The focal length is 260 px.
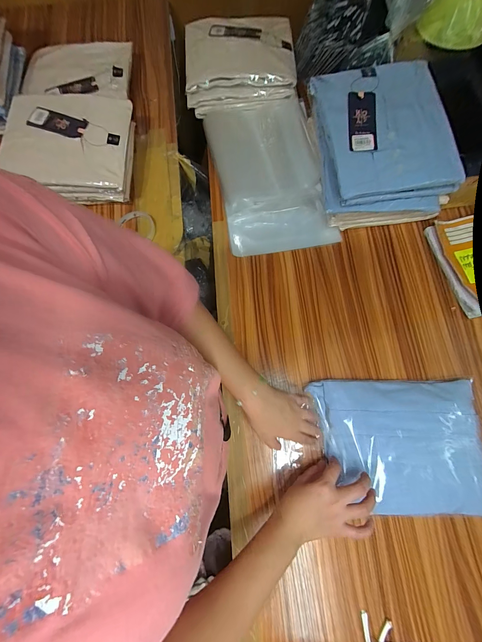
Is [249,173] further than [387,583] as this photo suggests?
Yes

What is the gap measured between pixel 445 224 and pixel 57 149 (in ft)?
2.662

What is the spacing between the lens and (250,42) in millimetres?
630

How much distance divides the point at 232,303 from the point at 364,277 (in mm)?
277

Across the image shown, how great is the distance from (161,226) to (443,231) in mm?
596

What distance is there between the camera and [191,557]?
0.680 ft

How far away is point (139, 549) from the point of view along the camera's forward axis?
0.175 m

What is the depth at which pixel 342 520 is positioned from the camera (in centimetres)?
36.1

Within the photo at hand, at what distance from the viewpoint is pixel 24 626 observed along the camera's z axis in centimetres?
12.5

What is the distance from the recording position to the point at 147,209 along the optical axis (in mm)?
598

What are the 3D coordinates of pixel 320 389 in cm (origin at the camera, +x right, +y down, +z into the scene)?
(14.2, 12.3, 46.9)

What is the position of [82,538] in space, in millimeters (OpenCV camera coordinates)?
(-92, 127, 153)

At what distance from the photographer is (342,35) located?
0.555 m

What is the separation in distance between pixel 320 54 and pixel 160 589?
2.985ft

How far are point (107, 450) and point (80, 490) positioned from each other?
0.078 ft

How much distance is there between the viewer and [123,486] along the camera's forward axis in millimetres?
178

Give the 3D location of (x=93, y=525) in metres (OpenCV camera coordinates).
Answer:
(-0.089, 0.124, 0.160)

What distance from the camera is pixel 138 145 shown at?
67.4 centimetres

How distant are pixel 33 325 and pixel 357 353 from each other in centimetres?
49.6

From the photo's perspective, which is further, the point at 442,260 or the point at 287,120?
the point at 287,120

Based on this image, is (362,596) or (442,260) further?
(442,260)

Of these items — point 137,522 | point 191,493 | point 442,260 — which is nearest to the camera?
point 137,522

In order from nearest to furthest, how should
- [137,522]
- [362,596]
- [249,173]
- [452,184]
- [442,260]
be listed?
[137,522] → [362,596] → [452,184] → [442,260] → [249,173]
